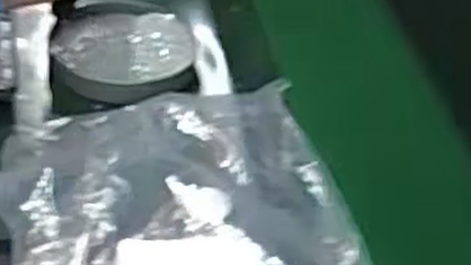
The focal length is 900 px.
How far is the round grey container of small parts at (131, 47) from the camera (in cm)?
66.6
